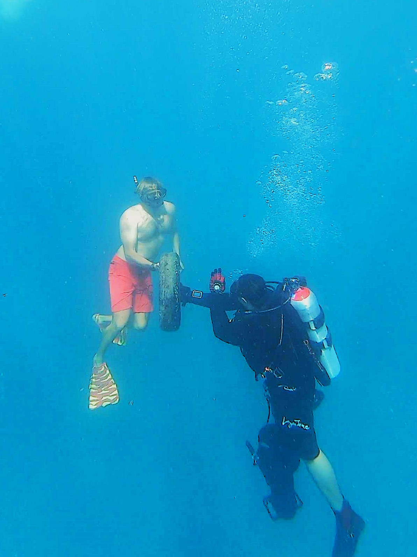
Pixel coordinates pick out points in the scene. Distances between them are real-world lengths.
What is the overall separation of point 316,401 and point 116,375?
5.79 metres

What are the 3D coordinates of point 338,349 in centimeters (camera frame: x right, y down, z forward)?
(326, 179, 926)

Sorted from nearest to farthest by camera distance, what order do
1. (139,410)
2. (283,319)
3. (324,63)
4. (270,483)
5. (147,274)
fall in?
1. (283,319)
2. (270,483)
3. (147,274)
4. (139,410)
5. (324,63)

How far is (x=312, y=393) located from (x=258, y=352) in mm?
869

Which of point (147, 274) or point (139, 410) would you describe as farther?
point (139, 410)

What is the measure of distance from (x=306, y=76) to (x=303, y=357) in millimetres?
9341

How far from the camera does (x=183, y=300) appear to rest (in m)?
3.33

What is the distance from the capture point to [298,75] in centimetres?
1020

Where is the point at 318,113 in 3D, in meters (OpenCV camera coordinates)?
(2.92, -4.38, 9.80)

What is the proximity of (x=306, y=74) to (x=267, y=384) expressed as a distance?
9.46 metres

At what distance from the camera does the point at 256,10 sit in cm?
945

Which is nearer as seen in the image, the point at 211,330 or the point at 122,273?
the point at 122,273

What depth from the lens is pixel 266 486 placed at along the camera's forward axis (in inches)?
288

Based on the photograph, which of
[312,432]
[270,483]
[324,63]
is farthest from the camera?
[324,63]

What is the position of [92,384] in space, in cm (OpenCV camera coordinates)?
(-189, 172, 602)

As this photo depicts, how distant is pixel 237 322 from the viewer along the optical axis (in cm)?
309

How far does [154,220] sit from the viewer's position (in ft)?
16.3

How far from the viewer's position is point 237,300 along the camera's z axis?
119 inches

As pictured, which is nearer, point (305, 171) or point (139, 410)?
point (139, 410)

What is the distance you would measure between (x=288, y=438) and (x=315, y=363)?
944mm

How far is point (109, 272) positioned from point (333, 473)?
387 centimetres

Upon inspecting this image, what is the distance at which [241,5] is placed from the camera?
923 centimetres

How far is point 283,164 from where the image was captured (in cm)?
1109
